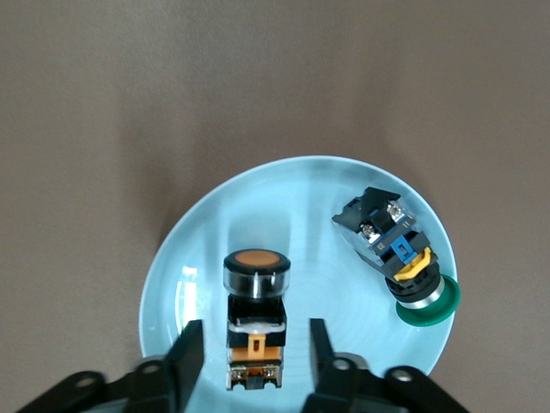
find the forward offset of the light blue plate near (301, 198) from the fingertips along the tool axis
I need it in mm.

30 mm

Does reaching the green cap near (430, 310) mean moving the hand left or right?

right

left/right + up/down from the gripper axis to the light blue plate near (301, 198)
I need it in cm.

right 2.4 cm, then up 6.7 cm

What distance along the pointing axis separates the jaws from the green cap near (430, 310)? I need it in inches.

0.9 in

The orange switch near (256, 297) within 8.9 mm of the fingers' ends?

no

